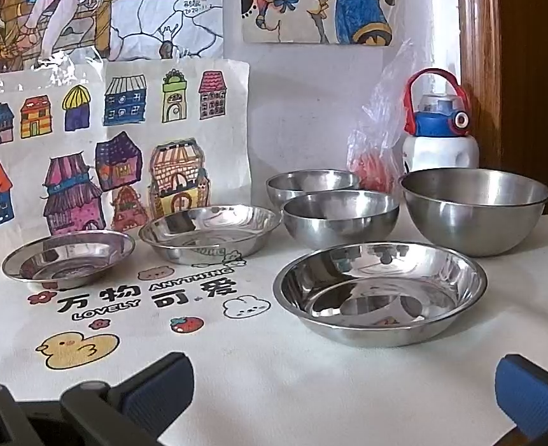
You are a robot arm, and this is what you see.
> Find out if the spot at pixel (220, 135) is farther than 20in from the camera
Yep
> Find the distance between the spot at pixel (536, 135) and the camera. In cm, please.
~69.9cm
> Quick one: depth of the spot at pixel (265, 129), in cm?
~66.2cm
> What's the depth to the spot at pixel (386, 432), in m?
~0.235m
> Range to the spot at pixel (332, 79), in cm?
~68.8cm
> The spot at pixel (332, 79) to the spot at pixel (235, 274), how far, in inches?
~14.3in
